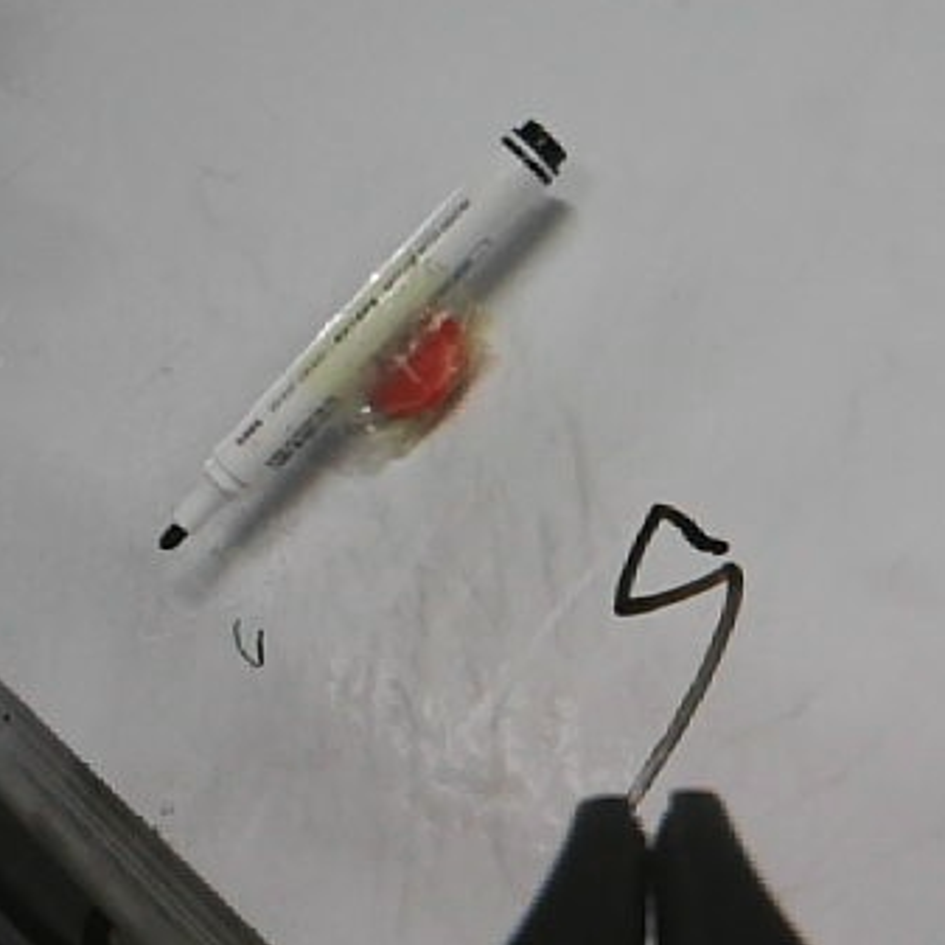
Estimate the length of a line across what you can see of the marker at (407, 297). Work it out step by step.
True span ~ 12.9 cm
Opposite edges: (210, 518), (552, 135)
Span in the image = sqrt((552 - 210)**2 + (518 - 135)**2) = 513 px
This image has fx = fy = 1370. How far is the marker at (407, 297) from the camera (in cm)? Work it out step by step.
Depth = focal length * true span / span in the image = 1370 * 12.9 / 513 = 34.5 cm
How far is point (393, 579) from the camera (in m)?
0.333
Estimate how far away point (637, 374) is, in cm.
32.4
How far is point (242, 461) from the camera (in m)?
0.341
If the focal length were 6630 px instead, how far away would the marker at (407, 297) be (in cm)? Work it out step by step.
Depth = focal length * true span / span in the image = 6630 * 12.9 / 513 = 166.7 cm
